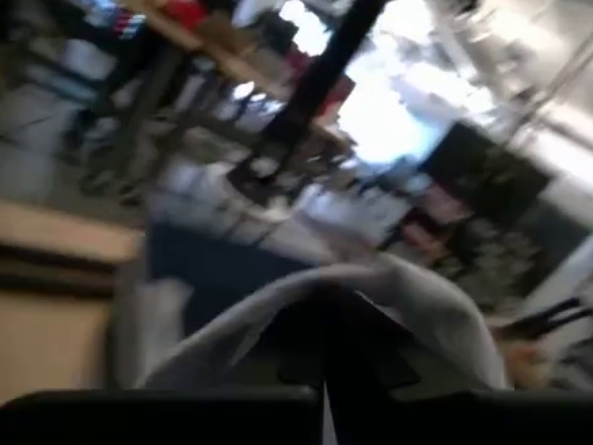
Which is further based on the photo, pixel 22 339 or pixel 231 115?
pixel 231 115

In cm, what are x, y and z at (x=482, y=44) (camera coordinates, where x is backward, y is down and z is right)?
(-420.8, -168.7, 175.0)

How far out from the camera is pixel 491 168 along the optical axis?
7.525 ft

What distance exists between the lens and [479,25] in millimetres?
4199

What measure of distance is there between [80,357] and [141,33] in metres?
2.060

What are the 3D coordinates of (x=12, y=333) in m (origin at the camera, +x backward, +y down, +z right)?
(-0.464, 0.121, -0.311)

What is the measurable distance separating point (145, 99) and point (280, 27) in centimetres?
110.6

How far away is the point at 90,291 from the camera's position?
58.8 cm

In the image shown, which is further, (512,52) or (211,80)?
(512,52)

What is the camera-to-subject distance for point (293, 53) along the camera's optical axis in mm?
2809

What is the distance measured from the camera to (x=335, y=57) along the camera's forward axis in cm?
157.4

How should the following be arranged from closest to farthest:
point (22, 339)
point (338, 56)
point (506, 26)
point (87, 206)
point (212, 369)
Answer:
1. point (212, 369)
2. point (22, 339)
3. point (338, 56)
4. point (87, 206)
5. point (506, 26)

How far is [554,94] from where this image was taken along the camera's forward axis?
4.006 m

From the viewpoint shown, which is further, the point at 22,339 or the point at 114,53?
the point at 114,53

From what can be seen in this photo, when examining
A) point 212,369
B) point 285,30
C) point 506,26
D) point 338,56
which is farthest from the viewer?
point 506,26

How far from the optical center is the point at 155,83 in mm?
2165

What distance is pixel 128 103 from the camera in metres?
2.245

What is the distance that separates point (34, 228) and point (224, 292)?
1.346ft

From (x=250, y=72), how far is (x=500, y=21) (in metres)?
3.015

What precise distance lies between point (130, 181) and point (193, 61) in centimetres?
73.5

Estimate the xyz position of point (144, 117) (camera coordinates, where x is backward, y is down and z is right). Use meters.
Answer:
(-2.227, -0.542, -0.787)

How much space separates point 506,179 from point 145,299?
2.291 meters

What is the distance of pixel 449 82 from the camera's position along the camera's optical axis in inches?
170.50
